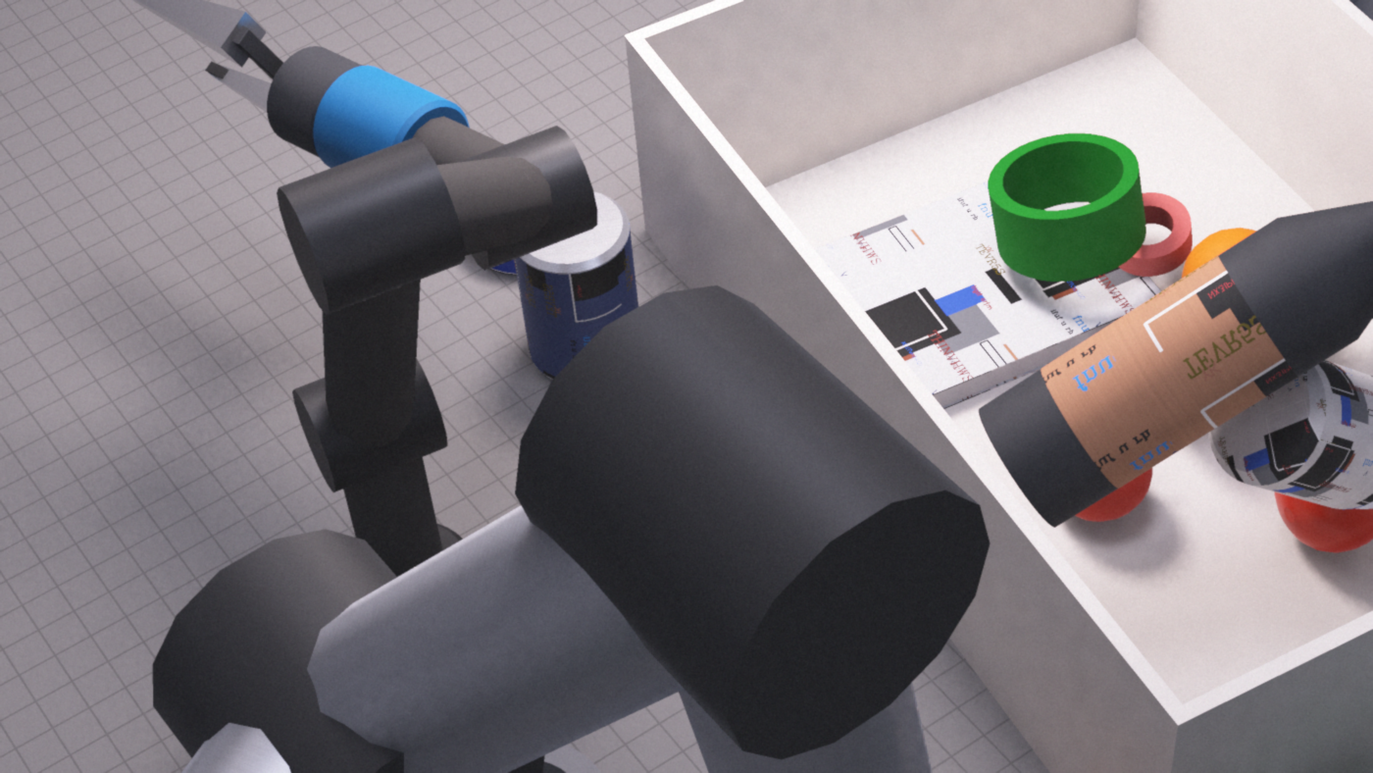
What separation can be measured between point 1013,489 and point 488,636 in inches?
27.77

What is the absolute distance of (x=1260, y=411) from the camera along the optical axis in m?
1.332

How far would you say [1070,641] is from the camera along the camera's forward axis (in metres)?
1.273

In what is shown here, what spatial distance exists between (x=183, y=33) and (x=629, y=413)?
3.778 ft

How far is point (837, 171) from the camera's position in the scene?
5.606 feet

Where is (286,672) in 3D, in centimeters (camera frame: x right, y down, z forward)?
(-15.0, 10.8, 93.4)

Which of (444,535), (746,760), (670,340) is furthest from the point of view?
(444,535)

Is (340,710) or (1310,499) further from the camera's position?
(1310,499)

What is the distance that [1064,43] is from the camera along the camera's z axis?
175.0 centimetres

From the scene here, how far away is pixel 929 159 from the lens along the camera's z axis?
1.711 metres

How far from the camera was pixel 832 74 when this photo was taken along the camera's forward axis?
1.659 metres

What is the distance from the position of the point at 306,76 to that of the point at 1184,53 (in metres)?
0.641

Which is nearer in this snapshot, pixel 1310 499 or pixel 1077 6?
pixel 1310 499

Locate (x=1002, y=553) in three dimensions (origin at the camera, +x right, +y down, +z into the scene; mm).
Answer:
(167, 88, 1312)

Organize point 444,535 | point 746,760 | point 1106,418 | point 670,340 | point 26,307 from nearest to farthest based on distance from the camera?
point 670,340
point 746,760
point 1106,418
point 444,535
point 26,307

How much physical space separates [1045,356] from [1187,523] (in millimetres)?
151

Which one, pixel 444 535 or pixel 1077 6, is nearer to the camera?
pixel 444 535

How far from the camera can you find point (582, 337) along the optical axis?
155.5cm

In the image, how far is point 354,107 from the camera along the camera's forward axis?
1.405m

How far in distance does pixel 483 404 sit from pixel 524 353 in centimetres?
4.9

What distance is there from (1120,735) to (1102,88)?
24.68 inches

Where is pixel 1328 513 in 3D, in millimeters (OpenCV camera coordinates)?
(367, 73, 1417)

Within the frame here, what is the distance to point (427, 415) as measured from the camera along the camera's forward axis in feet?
4.388
